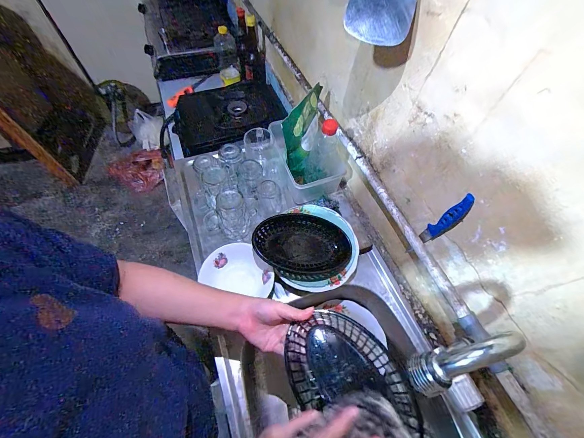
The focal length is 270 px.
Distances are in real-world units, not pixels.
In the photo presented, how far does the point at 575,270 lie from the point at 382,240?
1.206 feet

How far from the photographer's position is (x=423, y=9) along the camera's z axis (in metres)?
0.389

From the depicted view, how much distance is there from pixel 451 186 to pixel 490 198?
0.064 m

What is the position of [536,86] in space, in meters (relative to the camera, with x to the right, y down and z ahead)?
(0.271, -0.147, 0.294)

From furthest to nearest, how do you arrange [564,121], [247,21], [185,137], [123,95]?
[123,95] → [185,137] → [247,21] → [564,121]

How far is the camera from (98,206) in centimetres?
156.0

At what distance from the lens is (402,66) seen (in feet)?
1.512

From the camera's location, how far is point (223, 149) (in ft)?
2.266

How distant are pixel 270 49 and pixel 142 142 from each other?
1.219m

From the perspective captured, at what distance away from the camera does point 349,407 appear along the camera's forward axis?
11.45 inches

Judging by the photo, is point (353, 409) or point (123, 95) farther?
point (123, 95)

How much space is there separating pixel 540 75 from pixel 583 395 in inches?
15.65

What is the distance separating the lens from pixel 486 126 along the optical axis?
1.170 ft

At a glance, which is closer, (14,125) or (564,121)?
(564,121)

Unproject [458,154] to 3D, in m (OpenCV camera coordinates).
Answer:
(0.256, -0.099, 0.408)

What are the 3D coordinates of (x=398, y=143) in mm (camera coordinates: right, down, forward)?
(209, -148, 521)

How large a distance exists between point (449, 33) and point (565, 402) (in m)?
0.528

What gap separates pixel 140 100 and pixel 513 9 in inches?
88.37

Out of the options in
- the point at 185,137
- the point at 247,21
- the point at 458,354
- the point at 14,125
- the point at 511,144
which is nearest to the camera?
the point at 458,354

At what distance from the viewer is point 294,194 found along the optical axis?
0.703 m

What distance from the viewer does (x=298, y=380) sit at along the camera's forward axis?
353 millimetres

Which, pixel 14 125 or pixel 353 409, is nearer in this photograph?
pixel 353 409

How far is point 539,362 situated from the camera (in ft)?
1.231
